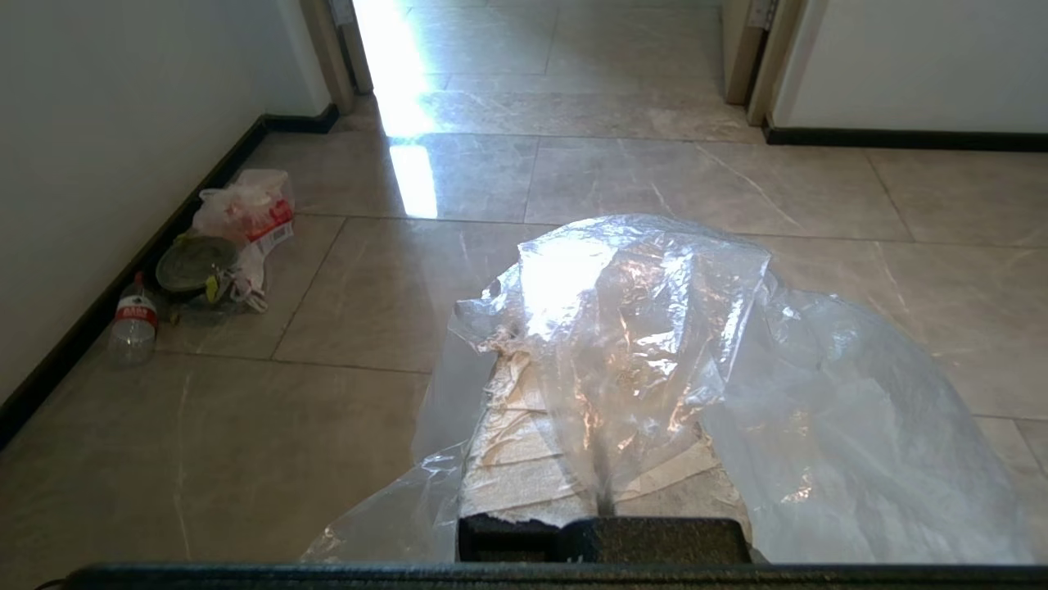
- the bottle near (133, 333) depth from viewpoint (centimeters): 94.7
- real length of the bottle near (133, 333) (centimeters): 16.6
